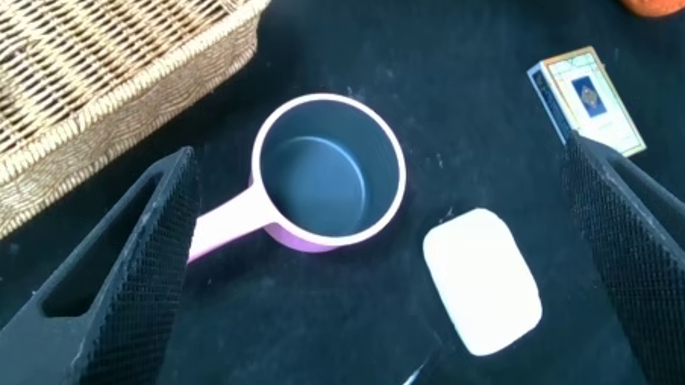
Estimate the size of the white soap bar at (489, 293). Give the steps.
Physical size ≈ 8.2 cm
Edge pixels: (453, 220), (513, 340)
Apparent size = √((513 - 453)² + (340 - 220)²) = 134 px
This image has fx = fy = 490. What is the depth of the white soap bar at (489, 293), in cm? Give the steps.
Distance = focal length · physical size / apparent size = 490 · 8.2 / 134 = 30.0 cm
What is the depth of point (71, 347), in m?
0.07
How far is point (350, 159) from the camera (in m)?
0.33
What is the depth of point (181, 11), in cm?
32.1
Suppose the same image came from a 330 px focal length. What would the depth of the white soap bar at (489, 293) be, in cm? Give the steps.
Distance = focal length · physical size / apparent size = 330 · 8.2 / 134 = 20.2 cm
